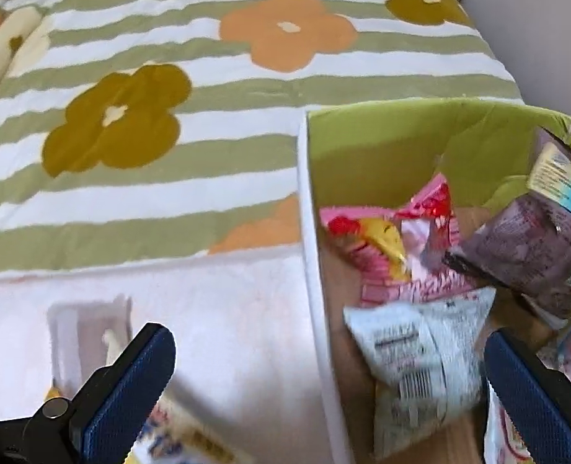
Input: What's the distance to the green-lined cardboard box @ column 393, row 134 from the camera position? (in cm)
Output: 25.5
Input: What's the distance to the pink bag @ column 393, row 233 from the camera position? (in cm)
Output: 25.2
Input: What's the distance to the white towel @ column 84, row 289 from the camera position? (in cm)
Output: 29.8
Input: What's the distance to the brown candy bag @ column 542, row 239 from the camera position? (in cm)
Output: 19.6
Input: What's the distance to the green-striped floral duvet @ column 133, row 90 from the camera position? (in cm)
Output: 62.8
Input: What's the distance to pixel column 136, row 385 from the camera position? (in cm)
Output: 8.8
